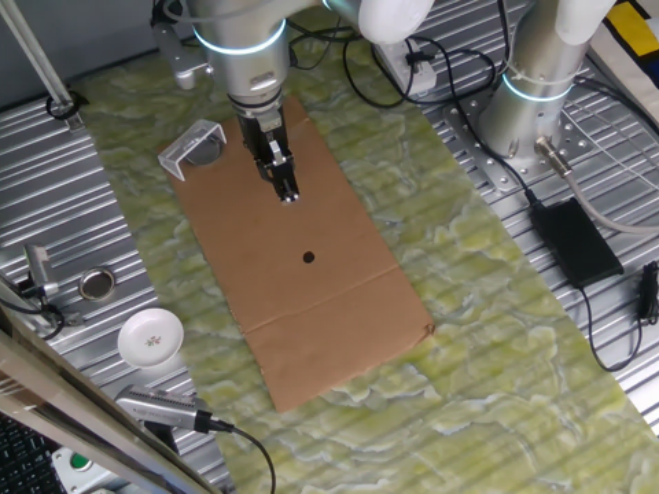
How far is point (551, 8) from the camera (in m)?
0.92
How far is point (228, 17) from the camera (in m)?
0.64
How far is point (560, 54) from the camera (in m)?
0.99
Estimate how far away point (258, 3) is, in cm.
63.4
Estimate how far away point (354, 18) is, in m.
0.64
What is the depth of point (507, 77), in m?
1.09
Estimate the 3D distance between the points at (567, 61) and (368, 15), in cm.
50.1
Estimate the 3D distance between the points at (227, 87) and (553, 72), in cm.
55.1
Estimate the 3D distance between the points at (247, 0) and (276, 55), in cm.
9.3
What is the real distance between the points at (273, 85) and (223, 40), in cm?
9.3
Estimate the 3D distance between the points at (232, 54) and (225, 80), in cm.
4.0
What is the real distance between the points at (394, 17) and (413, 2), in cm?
2.6
